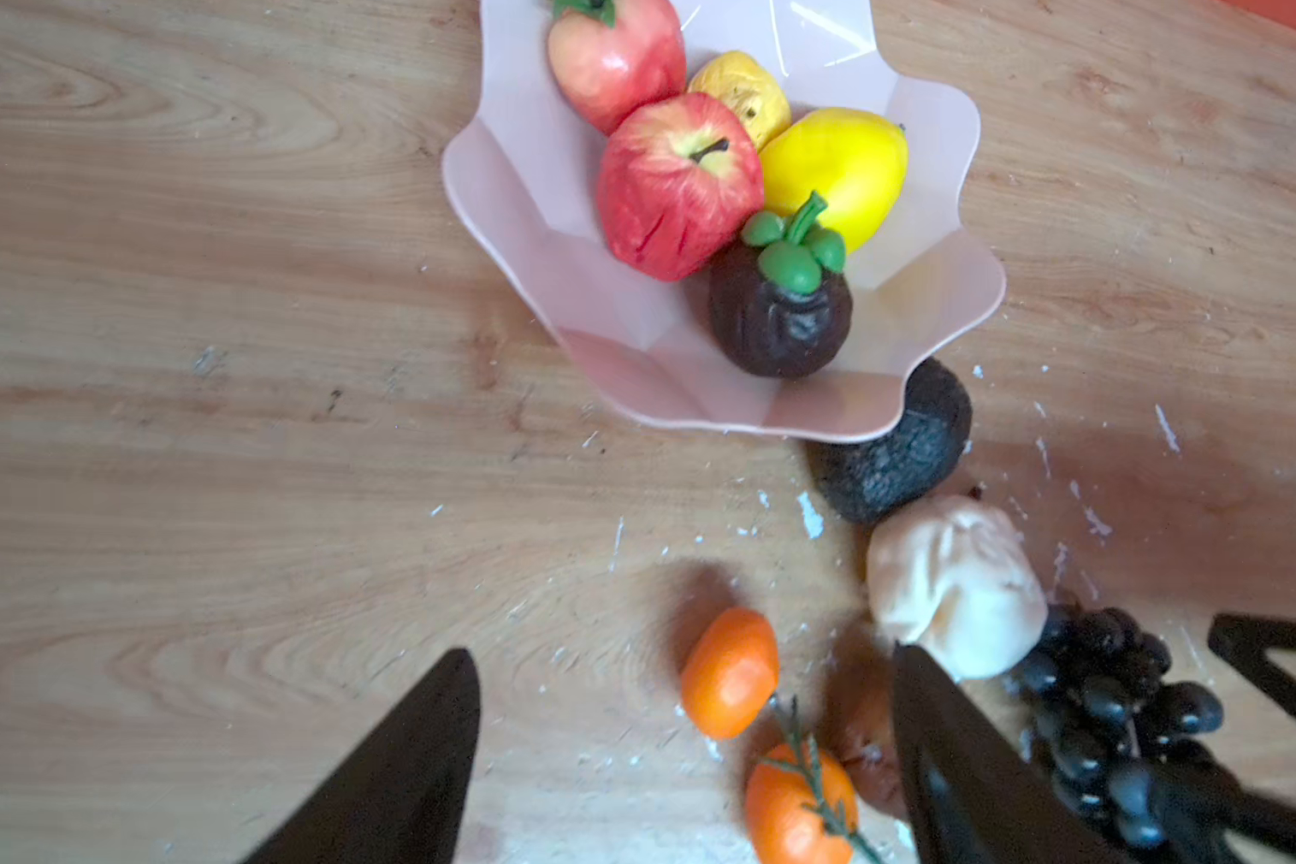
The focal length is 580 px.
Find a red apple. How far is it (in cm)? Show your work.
Pixel: (682, 190)
Edge pixels: (607, 242), (741, 124)
Size in the image = √((741 - 607)² + (242 - 124)²) = 179 px
Actual size ≈ 7.4 cm
Depth = focal length × actual size / size in the image = 580 × 7.4 / 179 = 24.0 cm
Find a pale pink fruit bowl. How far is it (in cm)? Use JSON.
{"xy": [523, 162], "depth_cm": 24.6}
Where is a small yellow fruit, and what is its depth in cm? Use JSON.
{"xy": [733, 79], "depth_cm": 27.0}
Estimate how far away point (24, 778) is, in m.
0.176
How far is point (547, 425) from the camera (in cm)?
25.3
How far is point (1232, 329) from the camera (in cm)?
40.0
